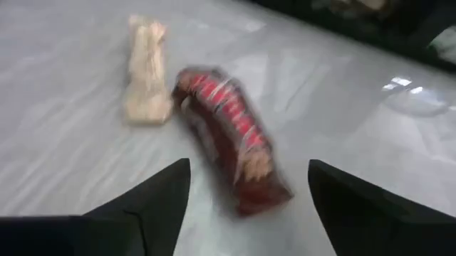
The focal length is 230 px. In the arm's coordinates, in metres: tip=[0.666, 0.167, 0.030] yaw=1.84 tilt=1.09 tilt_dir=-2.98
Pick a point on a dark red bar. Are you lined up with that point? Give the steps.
Dark red bar: at (231, 149)
Where the gripper would land, going straight down: (249, 168)
Offset right in the image: about -0.010 m
Offset up in the image: about 0.006 m
Image right, in the arm's axes = (cos(yaw), sin(yaw)) = (cos(1.84), sin(1.84)) = (-0.266, 0.964)
Image up, in the arm's axes = (-sin(yaw), cos(yaw)) = (-0.964, -0.266)
Move = offset right * image right + offset up * image up = -0.010 * (-0.266, 0.964) + 0.006 * (-0.964, -0.266) = (-0.003, -0.011) m
Target = tip + move = (0.666, 0.167) + (-0.003, -0.011) = (0.663, 0.156) m
Length of the move = sqrt((-0.003)^2 + (-0.011)^2) = 0.011 m
Lined up (within 0.02 m)? 0.011 < 0.02, so yes
